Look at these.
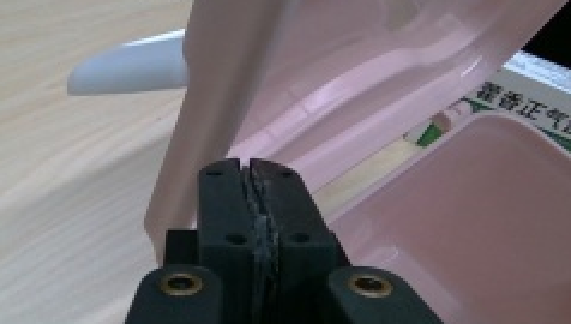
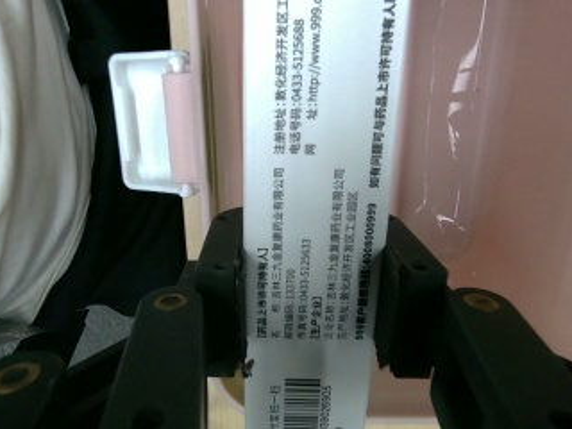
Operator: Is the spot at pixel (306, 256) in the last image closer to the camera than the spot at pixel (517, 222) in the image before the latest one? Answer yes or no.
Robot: yes
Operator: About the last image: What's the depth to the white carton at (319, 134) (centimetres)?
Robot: 7.6
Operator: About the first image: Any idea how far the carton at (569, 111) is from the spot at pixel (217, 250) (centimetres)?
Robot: 38.5
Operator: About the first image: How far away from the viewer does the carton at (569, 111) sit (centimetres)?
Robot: 40.1
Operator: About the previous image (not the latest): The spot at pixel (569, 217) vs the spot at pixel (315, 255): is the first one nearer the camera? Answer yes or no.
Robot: no
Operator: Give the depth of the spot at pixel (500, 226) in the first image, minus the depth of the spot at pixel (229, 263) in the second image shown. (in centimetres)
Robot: 24.3
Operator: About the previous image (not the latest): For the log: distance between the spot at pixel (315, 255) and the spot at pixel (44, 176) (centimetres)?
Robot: 29.0
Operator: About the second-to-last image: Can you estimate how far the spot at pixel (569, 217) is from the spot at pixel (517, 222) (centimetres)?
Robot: 2.7
